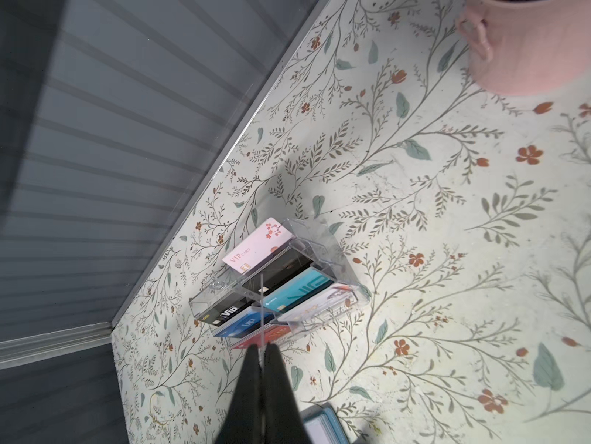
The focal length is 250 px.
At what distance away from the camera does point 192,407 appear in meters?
0.46

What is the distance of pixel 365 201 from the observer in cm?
32.3

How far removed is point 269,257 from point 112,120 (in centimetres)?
31.3

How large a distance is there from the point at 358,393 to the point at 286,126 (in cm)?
35.4

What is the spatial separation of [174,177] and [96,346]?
0.60 m

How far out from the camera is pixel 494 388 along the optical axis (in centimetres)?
24.9

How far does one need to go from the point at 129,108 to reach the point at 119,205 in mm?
197

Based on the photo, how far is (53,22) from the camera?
9.51 inches

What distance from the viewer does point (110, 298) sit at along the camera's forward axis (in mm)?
651

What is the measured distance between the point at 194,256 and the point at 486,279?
0.46m

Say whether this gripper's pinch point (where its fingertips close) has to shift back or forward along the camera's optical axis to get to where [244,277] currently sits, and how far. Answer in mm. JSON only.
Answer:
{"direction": "forward", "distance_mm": 206}

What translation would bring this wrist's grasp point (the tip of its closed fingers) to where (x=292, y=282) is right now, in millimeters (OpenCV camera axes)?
(8, 14, 188)

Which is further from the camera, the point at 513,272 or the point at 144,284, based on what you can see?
the point at 144,284

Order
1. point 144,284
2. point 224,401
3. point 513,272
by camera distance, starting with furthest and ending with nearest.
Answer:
point 144,284 → point 224,401 → point 513,272

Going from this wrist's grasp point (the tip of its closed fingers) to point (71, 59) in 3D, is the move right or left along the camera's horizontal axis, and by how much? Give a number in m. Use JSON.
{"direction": "left", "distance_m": 0.264}

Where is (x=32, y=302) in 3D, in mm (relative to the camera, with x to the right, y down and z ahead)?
(-599, 173, 498)

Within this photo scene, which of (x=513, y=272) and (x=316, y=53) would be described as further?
(x=316, y=53)

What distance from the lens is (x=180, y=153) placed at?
457mm

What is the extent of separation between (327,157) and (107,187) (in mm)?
393

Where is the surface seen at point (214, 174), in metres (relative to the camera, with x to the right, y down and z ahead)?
(-0.171, -0.092, 0.497)

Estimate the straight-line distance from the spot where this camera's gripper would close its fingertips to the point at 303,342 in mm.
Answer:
279

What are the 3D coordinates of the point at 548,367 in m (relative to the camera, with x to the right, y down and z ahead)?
(0.203, 0.111, 0.233)

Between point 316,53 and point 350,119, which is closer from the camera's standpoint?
point 350,119

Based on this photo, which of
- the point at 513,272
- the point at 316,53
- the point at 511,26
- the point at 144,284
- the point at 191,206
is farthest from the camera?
the point at 144,284

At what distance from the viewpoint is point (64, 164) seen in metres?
0.34

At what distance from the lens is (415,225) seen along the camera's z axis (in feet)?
0.96

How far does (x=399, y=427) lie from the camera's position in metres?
0.28
